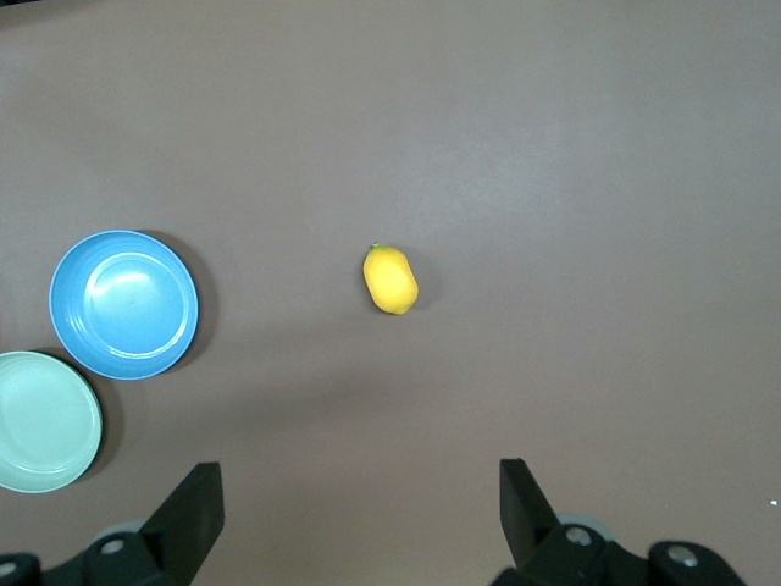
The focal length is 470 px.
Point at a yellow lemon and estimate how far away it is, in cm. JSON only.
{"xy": [391, 278], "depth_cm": 56.0}
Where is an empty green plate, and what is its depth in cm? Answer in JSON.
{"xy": [44, 420], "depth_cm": 64.9}
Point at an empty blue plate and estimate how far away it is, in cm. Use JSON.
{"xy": [125, 304], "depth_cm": 62.5}
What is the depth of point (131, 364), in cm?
62.6
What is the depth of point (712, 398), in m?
0.622
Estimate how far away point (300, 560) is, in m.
0.668
